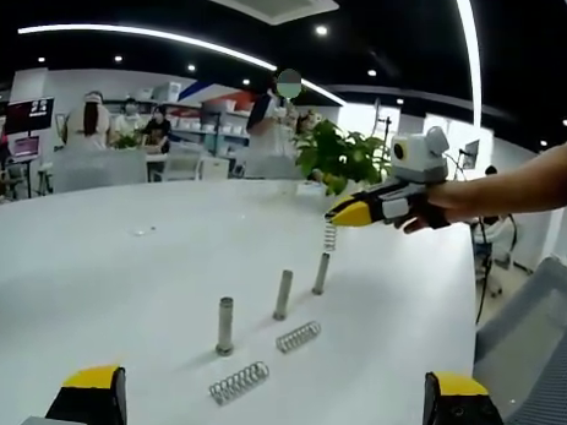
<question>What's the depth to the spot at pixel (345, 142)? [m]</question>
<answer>About 0.888 m</answer>
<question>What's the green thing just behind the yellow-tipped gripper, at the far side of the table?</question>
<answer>It's a leafy plant.</answer>
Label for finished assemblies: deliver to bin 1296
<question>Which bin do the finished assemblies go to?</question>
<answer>Bin 1296</answer>
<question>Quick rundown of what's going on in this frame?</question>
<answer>A hand-held gripper with a yellow tip is reaching in from the right and holding a spring over a metal pin on a white table. More pins and springs are on the table nearby. Behind it is a bright room with people and shelves.</answer>
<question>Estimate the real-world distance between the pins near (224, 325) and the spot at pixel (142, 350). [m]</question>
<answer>About 0.085 m</answer>
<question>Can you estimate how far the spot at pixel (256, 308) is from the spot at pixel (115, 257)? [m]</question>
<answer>About 0.246 m</answer>
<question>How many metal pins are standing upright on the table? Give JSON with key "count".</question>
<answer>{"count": 3}</answer>
